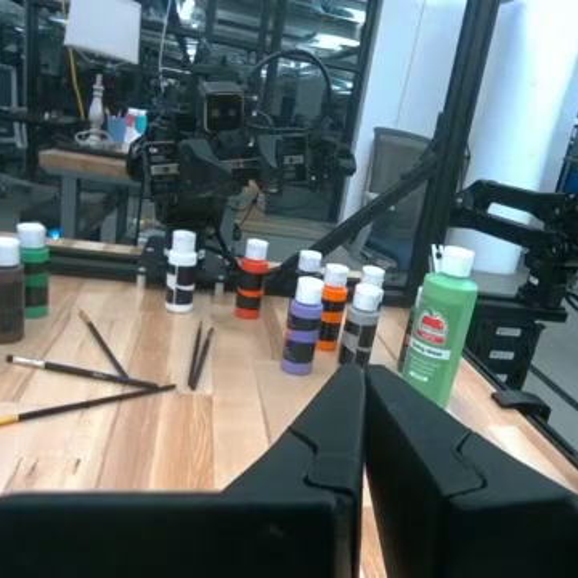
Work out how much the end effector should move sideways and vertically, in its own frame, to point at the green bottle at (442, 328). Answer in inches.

Right by 3.7 inches / down by 5.3 inches.

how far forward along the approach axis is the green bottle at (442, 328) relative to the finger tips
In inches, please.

About 13.2 inches.

